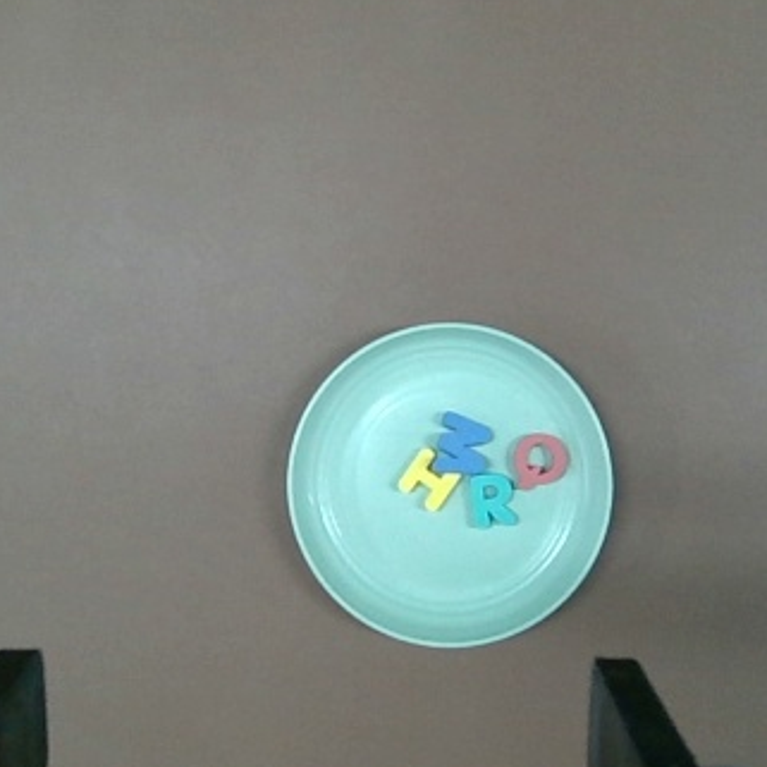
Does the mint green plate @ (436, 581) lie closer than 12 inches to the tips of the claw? no
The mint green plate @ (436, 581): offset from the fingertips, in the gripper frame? right by 1.8 inches, down by 4.7 inches and forward by 16.4 inches
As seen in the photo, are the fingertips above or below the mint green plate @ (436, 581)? below
